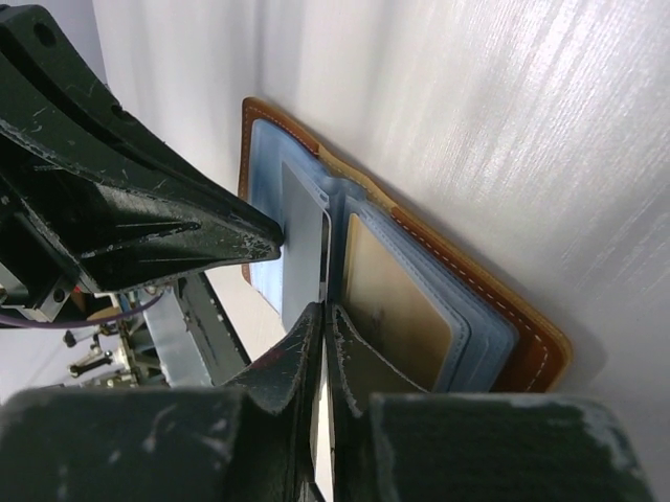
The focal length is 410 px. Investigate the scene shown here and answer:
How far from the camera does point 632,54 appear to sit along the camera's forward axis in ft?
0.21

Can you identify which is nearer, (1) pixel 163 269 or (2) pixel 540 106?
(2) pixel 540 106

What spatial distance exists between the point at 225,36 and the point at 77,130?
9.6 cm

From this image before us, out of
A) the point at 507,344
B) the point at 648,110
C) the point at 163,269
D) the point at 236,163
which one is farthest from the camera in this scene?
the point at 236,163

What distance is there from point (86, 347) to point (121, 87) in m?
3.03

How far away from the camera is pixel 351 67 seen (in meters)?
0.12

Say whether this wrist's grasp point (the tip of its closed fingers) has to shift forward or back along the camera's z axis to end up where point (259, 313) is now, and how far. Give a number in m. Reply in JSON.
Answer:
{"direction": "forward", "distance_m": 0.109}

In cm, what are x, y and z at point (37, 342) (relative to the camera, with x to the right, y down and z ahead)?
(-217.4, 64.3, 296.0)

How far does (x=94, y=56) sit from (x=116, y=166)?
0.61 meters

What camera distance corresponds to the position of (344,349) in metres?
0.10

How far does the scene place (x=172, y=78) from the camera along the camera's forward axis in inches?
11.72

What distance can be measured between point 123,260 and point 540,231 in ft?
0.55

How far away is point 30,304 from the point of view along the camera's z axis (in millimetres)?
158

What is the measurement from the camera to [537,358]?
0.289 feet

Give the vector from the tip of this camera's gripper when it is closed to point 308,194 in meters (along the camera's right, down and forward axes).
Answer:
(-0.005, -0.041, -0.007)

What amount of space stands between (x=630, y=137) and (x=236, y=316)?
27.8 cm

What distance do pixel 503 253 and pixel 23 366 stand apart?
3.65 meters

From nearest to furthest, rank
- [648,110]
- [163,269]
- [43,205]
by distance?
1. [648,110]
2. [43,205]
3. [163,269]

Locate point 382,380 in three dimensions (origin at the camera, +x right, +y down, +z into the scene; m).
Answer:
(0.009, 0.025, 0.080)

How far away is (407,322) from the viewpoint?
0.371ft

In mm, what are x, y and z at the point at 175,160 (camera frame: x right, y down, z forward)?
(-63, -37, 162)

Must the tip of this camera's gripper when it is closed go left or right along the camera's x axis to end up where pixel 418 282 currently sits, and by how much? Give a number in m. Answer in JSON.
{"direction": "right", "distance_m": 0.025}

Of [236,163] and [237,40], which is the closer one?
[237,40]

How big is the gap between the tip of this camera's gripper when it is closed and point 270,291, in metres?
0.06

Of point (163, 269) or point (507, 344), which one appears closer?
point (507, 344)

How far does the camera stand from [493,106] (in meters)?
0.09

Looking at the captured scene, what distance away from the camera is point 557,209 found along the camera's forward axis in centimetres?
8.1
